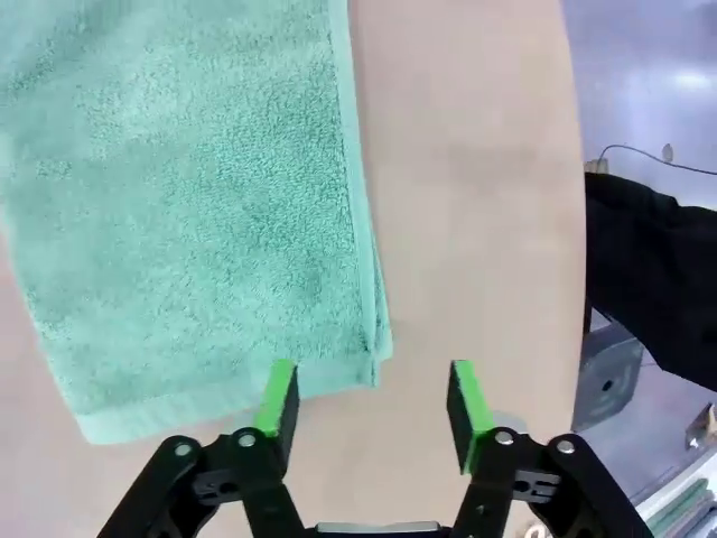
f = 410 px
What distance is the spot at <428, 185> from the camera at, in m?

Depth: 0.186 metres.

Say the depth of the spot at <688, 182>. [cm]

131.0 centimetres.

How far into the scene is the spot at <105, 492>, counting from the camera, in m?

0.203 metres, roughly.

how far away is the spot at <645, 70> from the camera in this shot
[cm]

112.0 centimetres from the camera.

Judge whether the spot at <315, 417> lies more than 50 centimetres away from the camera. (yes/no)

no

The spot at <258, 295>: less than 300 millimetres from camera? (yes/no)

yes

